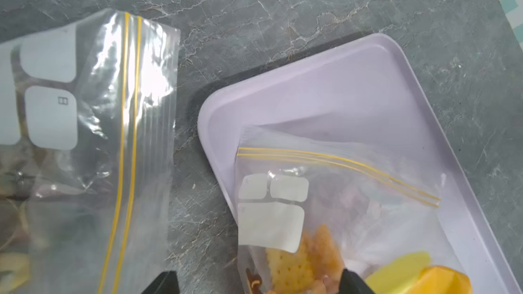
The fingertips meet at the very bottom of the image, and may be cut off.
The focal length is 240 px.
Would lining up on the tray at (354, 93) mean heading right? (Y/N)
=> Y.
Homework: in the wrist camera image, how far above or below the gripper axis is the tray at (354, 93)? Give it in mm.
=> 22 millimeters up.
How far must the end effector move forward until its tips are level with the tray at (354, 93)? Give it in mm.
=> 203 millimeters.
